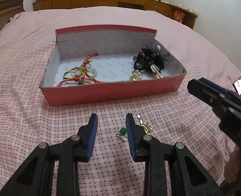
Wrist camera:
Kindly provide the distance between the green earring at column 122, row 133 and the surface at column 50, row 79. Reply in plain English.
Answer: The distance separating the green earring at column 122, row 133 and the surface at column 50, row 79 is roughly 0.161m.
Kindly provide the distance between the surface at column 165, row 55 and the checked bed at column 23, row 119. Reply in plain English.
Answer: The distance separating the surface at column 165, row 55 and the checked bed at column 23, row 119 is roughly 0.342m.
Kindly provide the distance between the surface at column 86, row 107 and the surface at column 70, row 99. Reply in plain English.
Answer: The distance separating the surface at column 86, row 107 and the surface at column 70, row 99 is roughly 0.028m.
